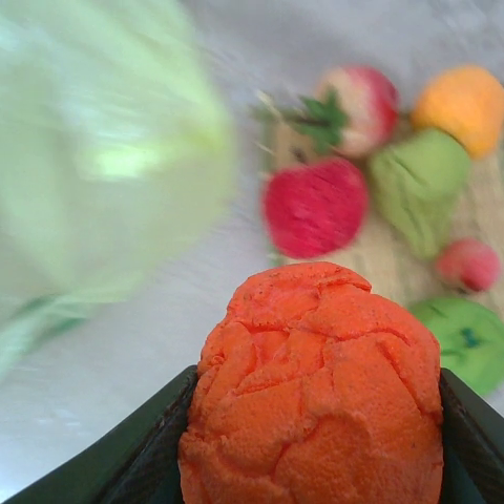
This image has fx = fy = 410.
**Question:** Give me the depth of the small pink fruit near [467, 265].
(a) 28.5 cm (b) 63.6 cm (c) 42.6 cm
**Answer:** (a) 28.5 cm

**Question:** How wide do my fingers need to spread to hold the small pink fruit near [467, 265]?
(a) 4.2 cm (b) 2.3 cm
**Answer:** (a) 4.2 cm

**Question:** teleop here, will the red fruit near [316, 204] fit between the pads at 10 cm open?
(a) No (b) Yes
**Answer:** (b) Yes

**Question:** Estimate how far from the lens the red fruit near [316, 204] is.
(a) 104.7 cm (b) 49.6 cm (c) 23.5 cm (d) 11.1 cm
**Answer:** (c) 23.5 cm

